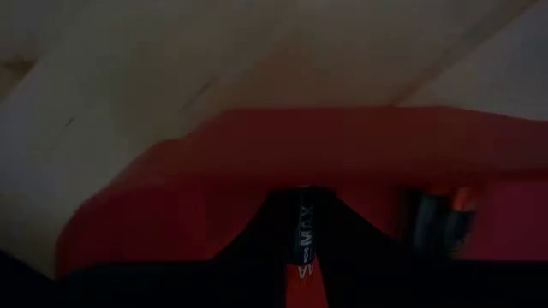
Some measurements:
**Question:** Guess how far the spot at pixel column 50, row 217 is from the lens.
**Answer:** The depth is 0.112 m.

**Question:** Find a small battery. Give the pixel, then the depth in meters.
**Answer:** column 305, row 235, 0.101 m

